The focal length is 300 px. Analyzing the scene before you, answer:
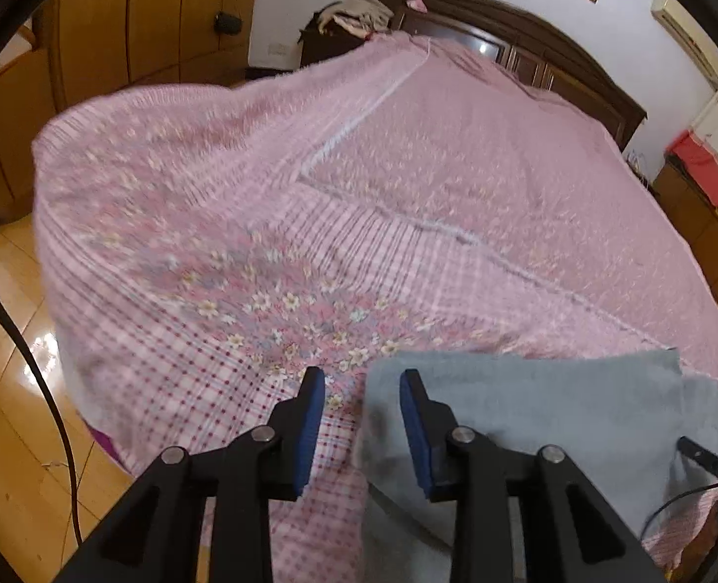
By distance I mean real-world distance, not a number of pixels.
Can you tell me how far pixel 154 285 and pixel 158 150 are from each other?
0.110 metres

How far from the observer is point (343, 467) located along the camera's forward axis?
13.5 cm

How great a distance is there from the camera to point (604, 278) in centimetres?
28.1

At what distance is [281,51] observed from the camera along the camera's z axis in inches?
67.11

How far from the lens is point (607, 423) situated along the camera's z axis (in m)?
0.152

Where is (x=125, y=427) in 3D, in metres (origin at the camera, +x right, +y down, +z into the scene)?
(-0.110, 0.063, 0.100)

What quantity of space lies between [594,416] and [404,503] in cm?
15.4

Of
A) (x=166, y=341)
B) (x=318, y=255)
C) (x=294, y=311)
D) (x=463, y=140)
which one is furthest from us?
(x=463, y=140)

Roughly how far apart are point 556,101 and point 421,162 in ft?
5.546

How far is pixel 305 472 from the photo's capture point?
2.83 inches

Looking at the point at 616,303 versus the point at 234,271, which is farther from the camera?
the point at 616,303

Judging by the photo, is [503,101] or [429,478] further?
[503,101]

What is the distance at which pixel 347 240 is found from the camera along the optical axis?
0.212m

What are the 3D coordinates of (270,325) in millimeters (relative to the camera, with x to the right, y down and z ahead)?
(-48, 18, 158)

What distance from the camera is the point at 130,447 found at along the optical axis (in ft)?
0.337

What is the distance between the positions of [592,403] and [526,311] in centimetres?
9.1

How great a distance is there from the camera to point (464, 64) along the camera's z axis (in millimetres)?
1135

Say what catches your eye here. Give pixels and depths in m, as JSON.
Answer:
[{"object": "pink floral bedspread", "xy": [274, 199], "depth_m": 0.212}]
